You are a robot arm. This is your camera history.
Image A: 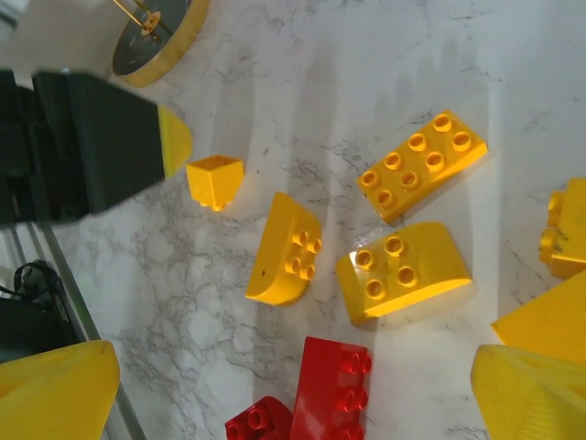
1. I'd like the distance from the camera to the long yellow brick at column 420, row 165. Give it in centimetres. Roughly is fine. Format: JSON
{"value_cm": 19}
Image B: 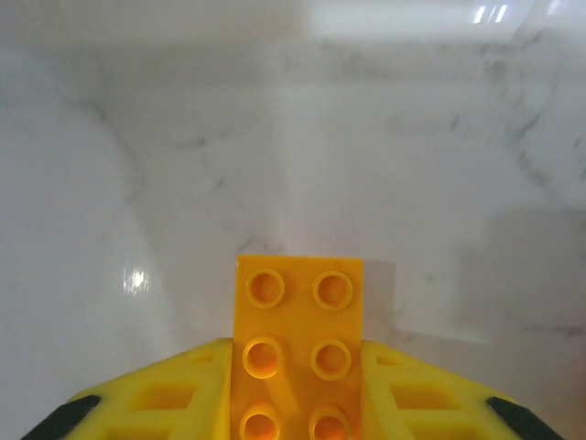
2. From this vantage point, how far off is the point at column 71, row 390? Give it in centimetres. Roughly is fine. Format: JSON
{"value_cm": 11}
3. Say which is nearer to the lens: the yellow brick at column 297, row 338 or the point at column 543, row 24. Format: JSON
{"value": "yellow brick at column 297, row 338"}
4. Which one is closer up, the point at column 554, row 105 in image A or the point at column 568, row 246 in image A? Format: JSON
{"value": "point at column 568, row 246 in image A"}
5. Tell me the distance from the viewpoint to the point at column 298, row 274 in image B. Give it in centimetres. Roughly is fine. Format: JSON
{"value_cm": 9}
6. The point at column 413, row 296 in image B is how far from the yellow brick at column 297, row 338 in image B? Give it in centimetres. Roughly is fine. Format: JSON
{"value_cm": 4}
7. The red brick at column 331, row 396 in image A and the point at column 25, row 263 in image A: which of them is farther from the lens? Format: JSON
{"value": "point at column 25, row 263 in image A"}
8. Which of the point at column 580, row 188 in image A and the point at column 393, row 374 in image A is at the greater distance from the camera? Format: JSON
{"value": "point at column 393, row 374 in image A"}
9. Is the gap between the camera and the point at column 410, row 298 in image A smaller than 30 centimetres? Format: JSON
{"value": true}
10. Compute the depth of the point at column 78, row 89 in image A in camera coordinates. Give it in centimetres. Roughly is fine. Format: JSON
{"value_cm": 14}
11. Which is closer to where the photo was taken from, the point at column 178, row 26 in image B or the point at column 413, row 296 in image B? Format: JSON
{"value": "point at column 413, row 296 in image B"}
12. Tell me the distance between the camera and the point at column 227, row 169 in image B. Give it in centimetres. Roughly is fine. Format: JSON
{"value_cm": 12}
